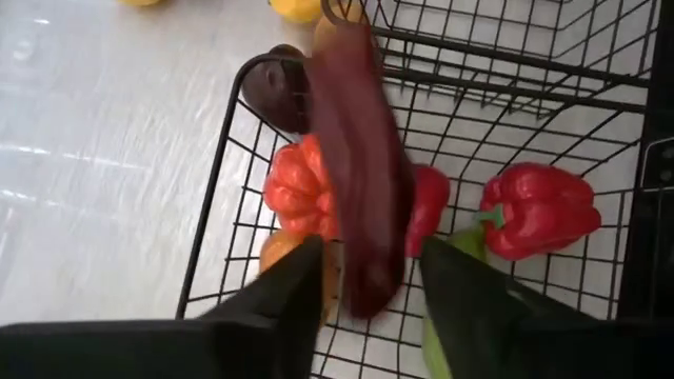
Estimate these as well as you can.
**Question:** does the gripper need to shift left to line up with the red pepper seen at (x=539, y=214)
**Answer:** No

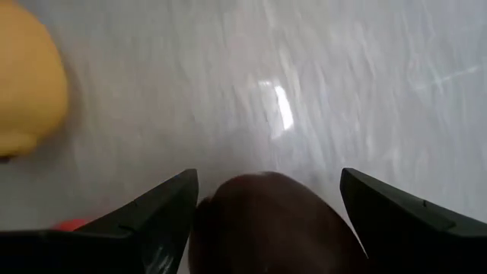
**Question:** does the gripper need to shift left to line up with the yellow lemon seen at (x=33, y=76)
**Answer:** Yes

